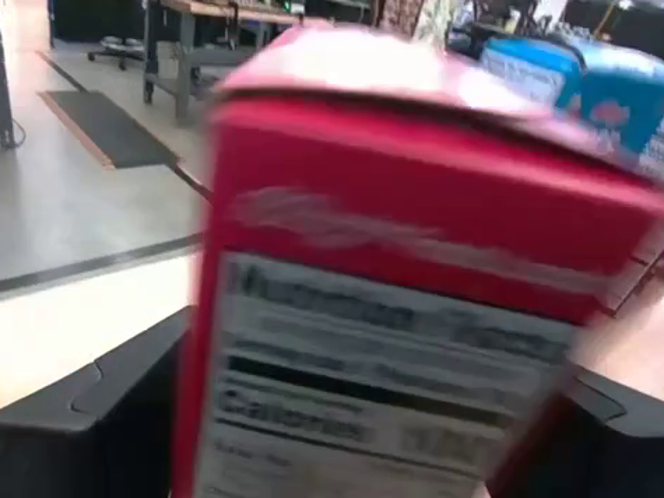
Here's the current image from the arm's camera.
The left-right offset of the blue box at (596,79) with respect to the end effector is 9.7 cm right.
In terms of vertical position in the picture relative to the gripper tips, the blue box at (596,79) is further up.
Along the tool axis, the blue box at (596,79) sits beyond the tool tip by 6.8 cm.
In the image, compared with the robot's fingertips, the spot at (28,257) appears higher.
